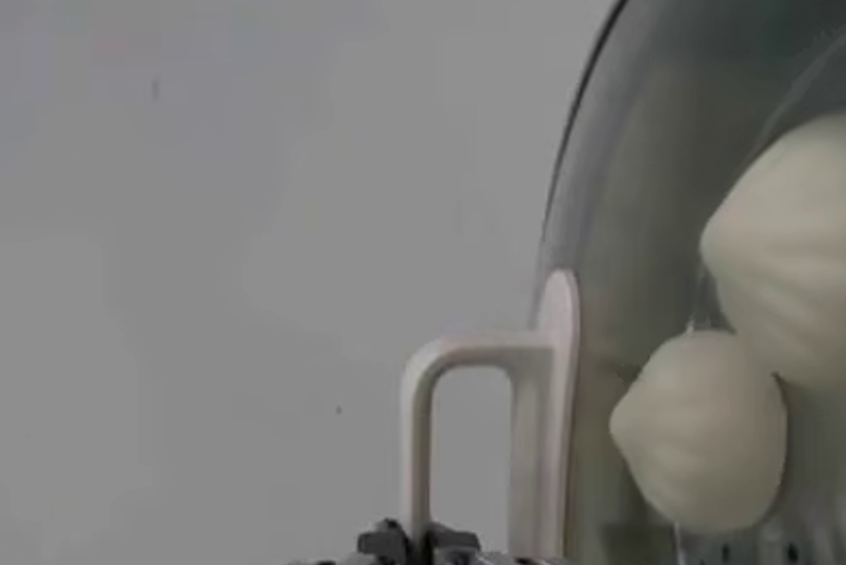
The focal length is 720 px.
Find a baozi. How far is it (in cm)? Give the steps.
Position in the image: (698, 424)
Opposite edges: (641, 369), (772, 500)
Size in pixels = sqrt((772 - 641)^2 + (500 - 369)^2) = 185 px
Real size ≈ 6.4 cm
Depth = focal length * real size / size in pixels = 720 * 6.4 / 185 = 24.9 cm
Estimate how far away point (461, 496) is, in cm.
55.9
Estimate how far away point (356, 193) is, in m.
0.508
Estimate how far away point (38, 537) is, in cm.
56.4
